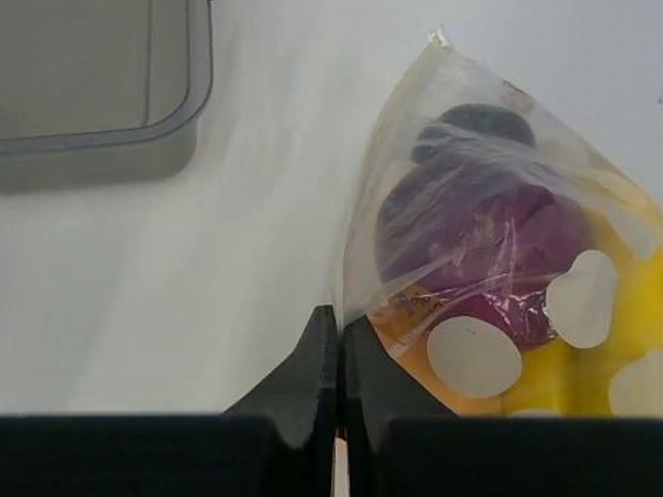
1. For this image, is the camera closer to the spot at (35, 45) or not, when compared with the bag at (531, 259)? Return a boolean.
false
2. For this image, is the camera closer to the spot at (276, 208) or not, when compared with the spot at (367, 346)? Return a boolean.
false
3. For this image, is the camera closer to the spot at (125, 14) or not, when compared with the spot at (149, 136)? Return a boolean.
false
